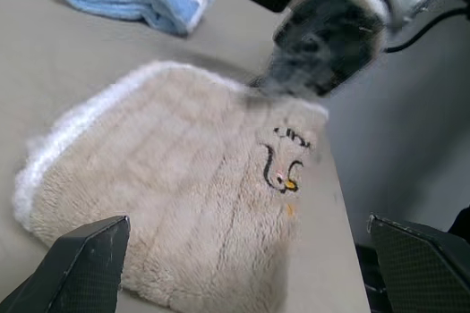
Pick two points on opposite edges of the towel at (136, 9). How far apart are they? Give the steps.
Actual size ≈ 13.0 cm
Endpoints: (79, 9), (205, 9)
Apparent size = 205 - 79 = 126 px
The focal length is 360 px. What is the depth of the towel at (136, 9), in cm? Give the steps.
Distance = focal length * actual size / apparent size = 360 * 13.0 / 126 = 37.1 cm
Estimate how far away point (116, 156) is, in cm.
16.4
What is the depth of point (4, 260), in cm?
13.7
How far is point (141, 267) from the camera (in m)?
0.136
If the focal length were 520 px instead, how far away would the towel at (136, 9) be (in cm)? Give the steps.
Distance = focal length * actual size / apparent size = 520 * 13.0 / 126 = 53.7 cm
